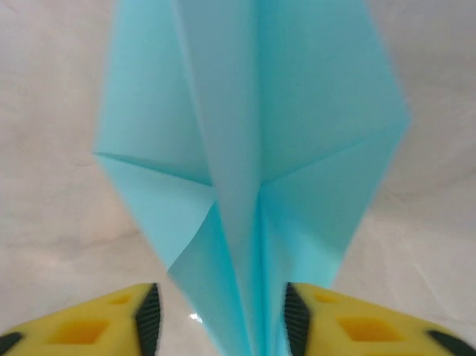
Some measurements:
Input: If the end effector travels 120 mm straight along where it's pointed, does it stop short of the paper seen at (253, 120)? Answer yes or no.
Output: No
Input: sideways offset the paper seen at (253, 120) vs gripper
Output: 1.3 cm to the right, roughly.
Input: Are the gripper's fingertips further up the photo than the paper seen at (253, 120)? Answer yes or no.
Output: No.
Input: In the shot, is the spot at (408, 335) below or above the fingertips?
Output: In the shot, the spot at (408, 335) is below the fingertips.
